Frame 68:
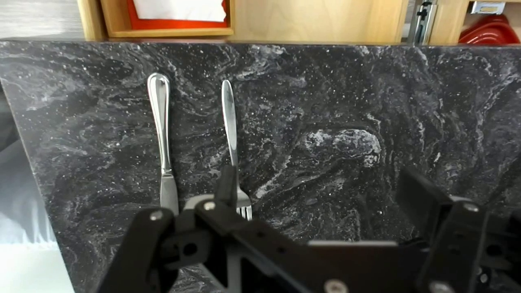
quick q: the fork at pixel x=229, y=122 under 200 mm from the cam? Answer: Nope.
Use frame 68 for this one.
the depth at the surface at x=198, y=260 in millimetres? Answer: 117 mm.
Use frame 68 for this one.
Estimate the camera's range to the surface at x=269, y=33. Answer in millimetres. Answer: 435 mm.
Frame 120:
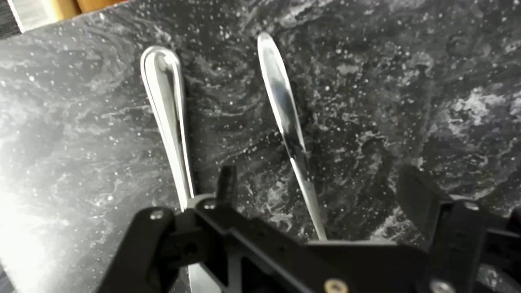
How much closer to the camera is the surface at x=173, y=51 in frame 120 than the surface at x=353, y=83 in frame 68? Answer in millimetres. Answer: 157 mm.
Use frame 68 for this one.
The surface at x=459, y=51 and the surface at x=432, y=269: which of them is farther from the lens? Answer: The surface at x=459, y=51.
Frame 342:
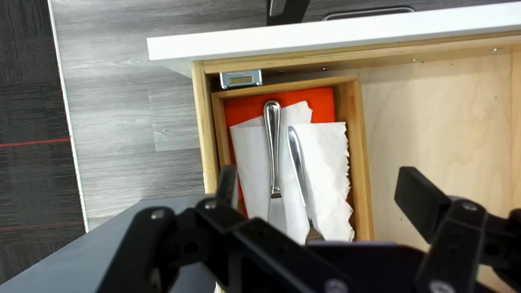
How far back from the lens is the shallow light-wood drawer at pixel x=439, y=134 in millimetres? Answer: 372 mm.
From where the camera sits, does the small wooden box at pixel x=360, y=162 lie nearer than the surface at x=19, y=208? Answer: Yep.
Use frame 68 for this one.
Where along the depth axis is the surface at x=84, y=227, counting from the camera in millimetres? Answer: 364 mm.
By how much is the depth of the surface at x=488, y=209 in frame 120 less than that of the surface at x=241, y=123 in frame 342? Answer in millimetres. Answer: 176 mm.
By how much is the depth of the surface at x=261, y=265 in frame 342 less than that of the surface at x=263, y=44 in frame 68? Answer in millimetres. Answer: 211 mm.
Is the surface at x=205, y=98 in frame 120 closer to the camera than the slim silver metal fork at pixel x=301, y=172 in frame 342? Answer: Yep.
